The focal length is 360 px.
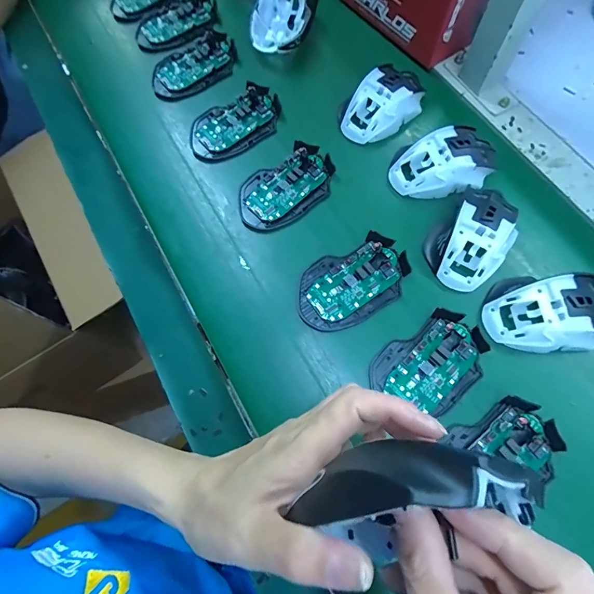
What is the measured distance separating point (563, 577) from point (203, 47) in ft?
1.85

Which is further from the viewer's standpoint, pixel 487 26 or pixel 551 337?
pixel 487 26

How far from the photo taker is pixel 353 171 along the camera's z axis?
1.321 feet

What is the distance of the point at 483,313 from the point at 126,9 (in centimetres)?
59.5

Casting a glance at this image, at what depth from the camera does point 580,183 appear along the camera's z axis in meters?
0.39

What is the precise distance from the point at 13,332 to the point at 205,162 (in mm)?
308

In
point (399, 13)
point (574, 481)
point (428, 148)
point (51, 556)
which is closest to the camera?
point (51, 556)

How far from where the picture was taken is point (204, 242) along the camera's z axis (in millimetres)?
381

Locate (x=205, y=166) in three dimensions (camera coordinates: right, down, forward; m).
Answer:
(-0.105, -0.150, 0.415)

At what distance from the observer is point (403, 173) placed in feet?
1.29

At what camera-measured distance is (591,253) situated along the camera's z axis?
0.37 meters

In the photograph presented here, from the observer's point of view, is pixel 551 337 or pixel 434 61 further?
pixel 434 61

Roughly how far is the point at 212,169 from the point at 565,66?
0.45 metres

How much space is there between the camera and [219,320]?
356 mm

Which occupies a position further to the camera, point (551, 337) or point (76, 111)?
point (76, 111)

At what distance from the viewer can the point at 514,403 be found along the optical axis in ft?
1.01

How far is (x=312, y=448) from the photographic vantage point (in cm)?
17.0

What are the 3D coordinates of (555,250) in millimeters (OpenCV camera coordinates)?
(268, -48, 374)

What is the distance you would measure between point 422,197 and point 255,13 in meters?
0.32

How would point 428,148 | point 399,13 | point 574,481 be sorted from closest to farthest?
point 574,481 < point 428,148 < point 399,13

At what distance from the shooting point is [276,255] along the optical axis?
14.71 inches

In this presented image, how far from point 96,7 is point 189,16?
163 mm

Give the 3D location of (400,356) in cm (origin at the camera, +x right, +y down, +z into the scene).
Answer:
(9.5, 5.5, 33.2)
